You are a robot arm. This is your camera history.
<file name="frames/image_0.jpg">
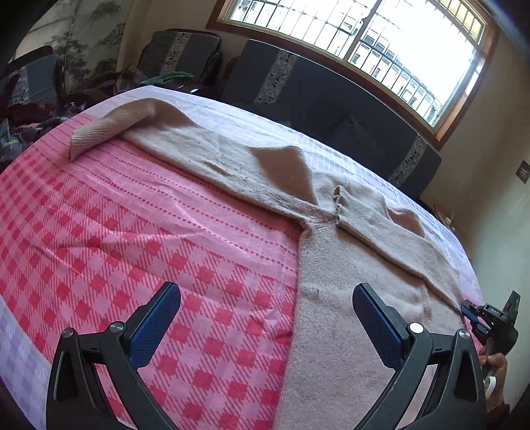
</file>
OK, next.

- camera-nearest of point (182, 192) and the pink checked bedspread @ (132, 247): pink checked bedspread @ (132, 247)
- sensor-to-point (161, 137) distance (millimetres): 249
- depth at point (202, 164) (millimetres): 243
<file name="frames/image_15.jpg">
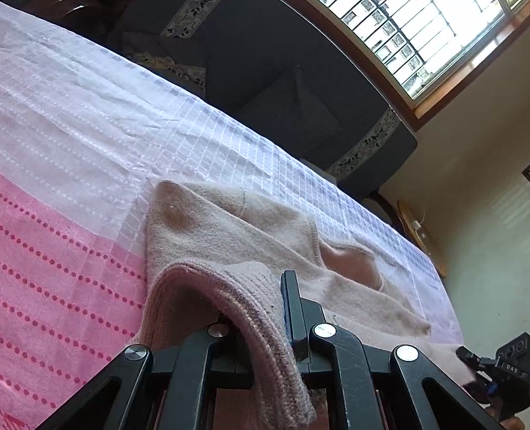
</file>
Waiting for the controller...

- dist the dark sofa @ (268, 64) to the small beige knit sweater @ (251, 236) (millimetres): 1003
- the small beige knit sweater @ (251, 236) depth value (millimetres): 223
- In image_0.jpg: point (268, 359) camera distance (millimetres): 131
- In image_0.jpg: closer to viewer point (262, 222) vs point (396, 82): point (262, 222)
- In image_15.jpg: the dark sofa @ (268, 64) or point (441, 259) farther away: point (441, 259)
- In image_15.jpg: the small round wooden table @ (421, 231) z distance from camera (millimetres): 1365
